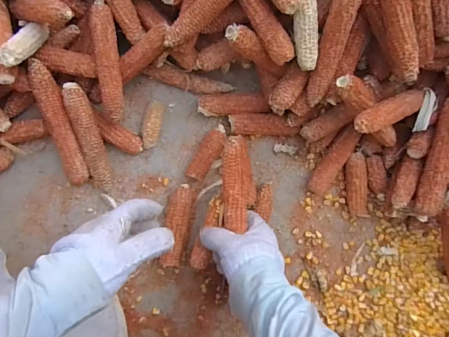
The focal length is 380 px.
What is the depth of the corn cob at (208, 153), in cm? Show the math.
Edges: (222, 125), (192, 182)
Physical size ≈ 9.7 cm
Apparent size = √((222 - 192)² + (182 - 125)²) = 64 px
Depth = focal length × physical size / apparent size = 380 × 9.7 / 64 = 57.6 cm
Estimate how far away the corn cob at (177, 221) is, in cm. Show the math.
Edges: (183, 184), (169, 268)
Physical size ≈ 12.7 cm
Apparent size = √((183 - 169)² + (268 - 184)²) = 85 px
Depth = focal length × physical size / apparent size = 380 × 12.7 / 85 = 56.8 cm
